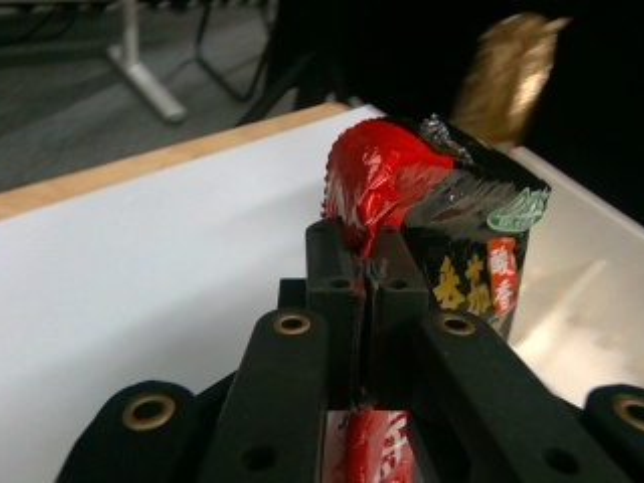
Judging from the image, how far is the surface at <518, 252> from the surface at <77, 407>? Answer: 22.4 cm
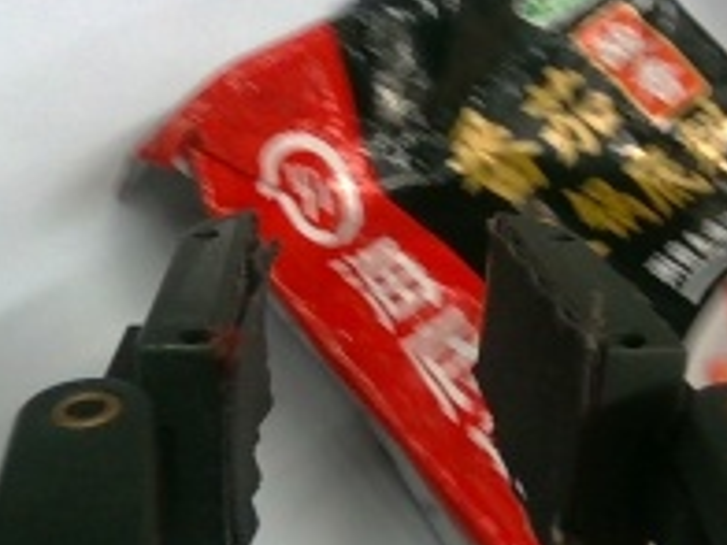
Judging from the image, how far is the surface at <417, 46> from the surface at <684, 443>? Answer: 12.3 cm
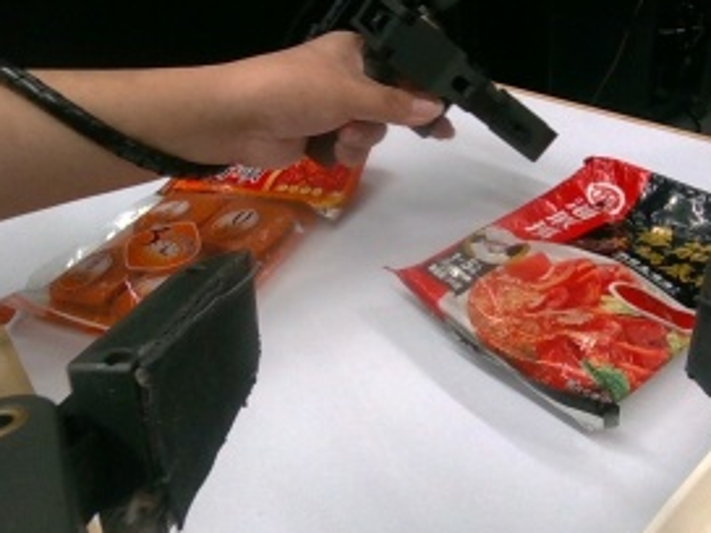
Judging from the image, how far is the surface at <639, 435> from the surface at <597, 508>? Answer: 4.4 cm
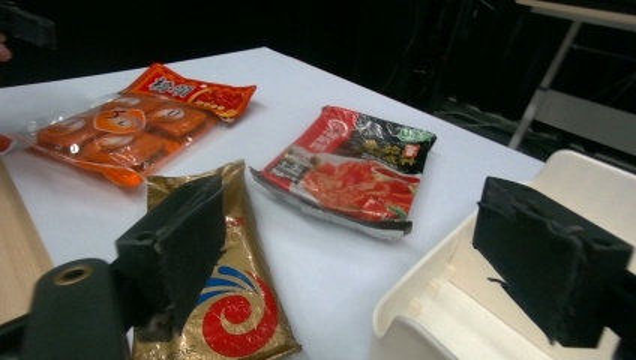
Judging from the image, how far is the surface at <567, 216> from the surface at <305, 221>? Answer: 24.3 cm
